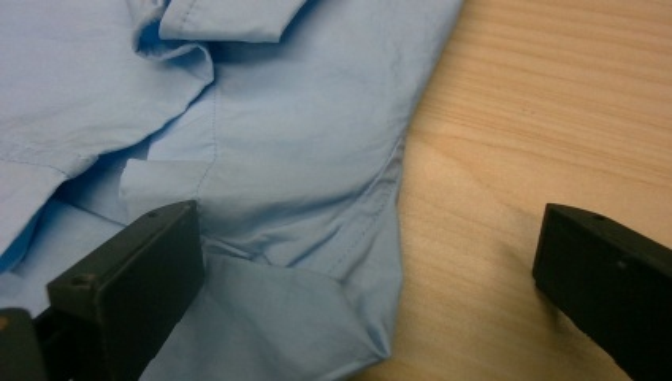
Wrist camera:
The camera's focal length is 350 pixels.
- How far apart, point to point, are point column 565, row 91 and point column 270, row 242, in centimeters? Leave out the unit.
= 11.9
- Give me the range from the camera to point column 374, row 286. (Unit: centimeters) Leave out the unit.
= 8.2
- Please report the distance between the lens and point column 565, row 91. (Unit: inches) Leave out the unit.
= 4.9
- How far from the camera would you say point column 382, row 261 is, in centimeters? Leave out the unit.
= 8.5
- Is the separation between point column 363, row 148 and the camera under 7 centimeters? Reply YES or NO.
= NO
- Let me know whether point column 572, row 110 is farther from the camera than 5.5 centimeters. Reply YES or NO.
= YES
